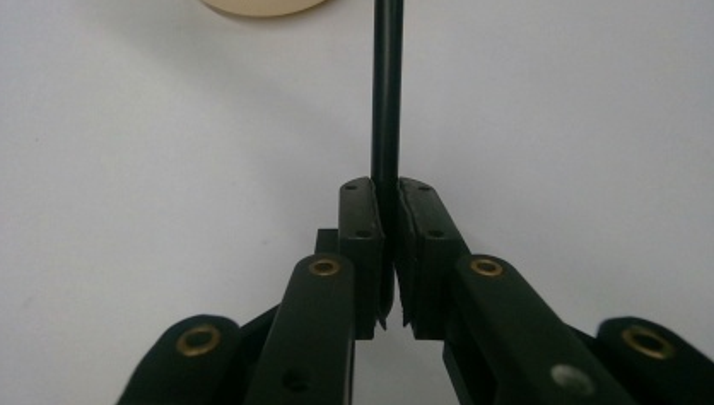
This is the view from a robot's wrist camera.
Work out how much farther the surface at [410, 113] lies from the camera than the surface at [376, 233] does.
9.1 cm more distance.
How far away from the viewer does the surface at [347, 108] sit?
It's about 16.8 cm away.
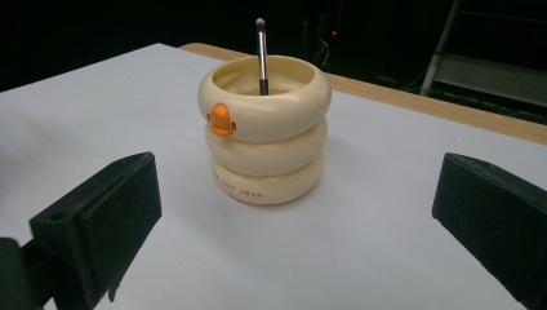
Work out how much farther the surface at [280, 21] lies from the camera than the surface at [84, 48] does.
37.2 cm more distance.
How far away from the viewer does the surface at [152, 239] sit?
It's about 21.5 cm away.
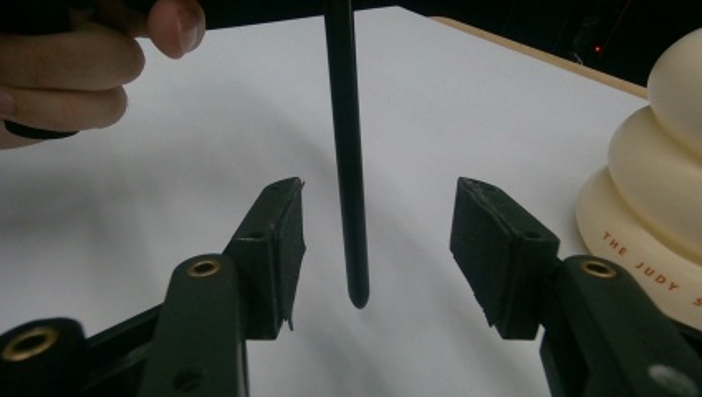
How far away from the viewer does the surface at [17, 217] sit?
It's about 17.4 cm away.
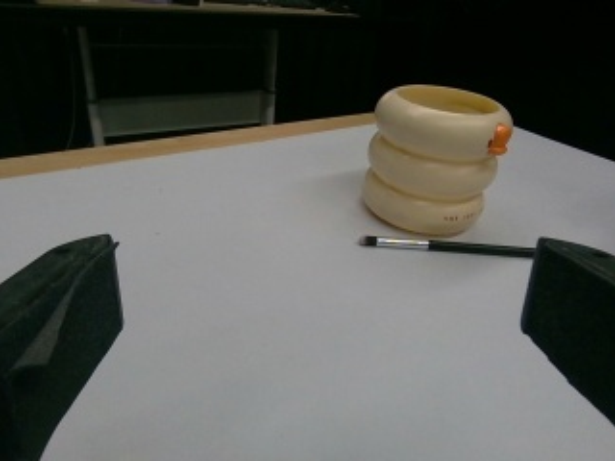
How far away from the viewer does the surface at [208, 98] sit?
It's about 172.9 cm away.
